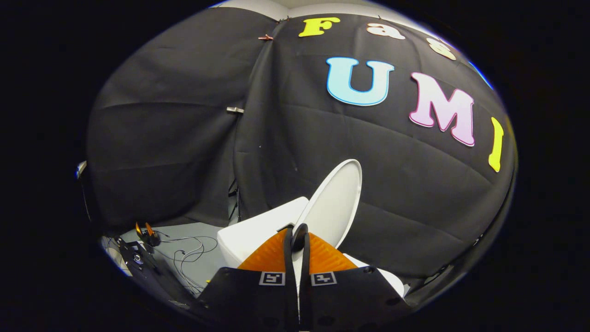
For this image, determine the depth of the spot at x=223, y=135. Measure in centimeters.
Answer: 79
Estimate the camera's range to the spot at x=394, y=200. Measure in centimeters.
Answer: 53
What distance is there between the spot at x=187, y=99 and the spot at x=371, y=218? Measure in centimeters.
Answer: 108
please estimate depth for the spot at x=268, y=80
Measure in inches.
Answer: 31
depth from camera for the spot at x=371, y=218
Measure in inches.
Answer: 23
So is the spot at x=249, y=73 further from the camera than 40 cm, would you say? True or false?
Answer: true
